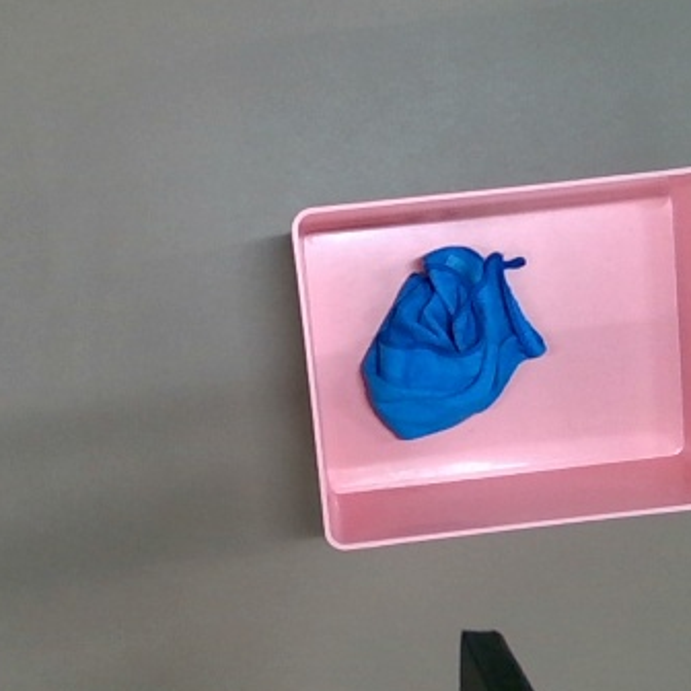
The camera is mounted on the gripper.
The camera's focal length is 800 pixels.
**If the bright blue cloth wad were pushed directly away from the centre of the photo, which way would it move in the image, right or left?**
right

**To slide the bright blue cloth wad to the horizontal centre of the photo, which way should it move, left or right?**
left

